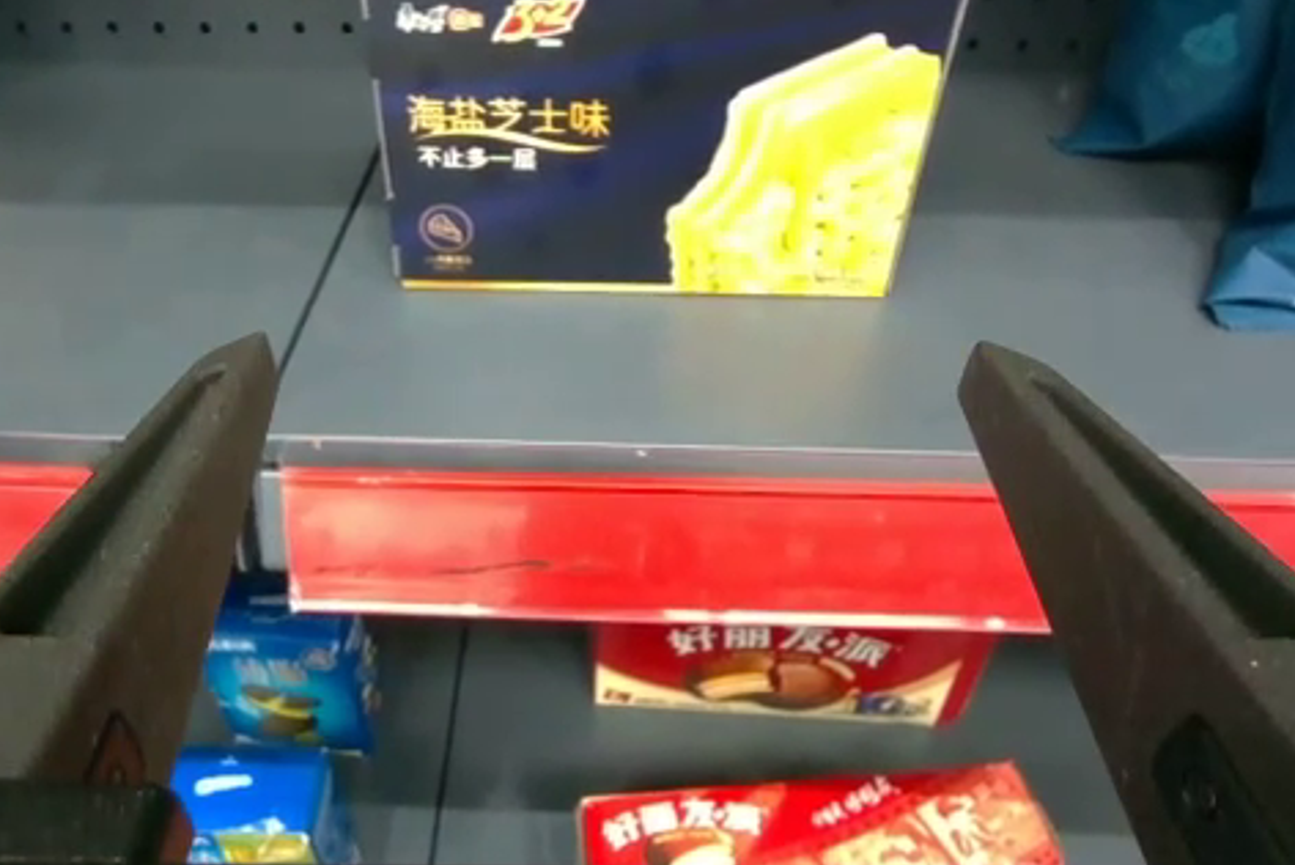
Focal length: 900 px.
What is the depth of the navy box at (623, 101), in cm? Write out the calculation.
Real size: about 17.0 cm
Edges: (374, 97), (939, 108)
Size in pixels = sqrt((939 - 374)^2 + (108 - 97)^2) = 565 px
Depth = focal length * real size / size in pixels = 900 * 17.0 / 565 = 27.1 cm
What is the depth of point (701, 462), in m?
0.25
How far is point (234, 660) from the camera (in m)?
0.57
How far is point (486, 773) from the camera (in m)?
0.63
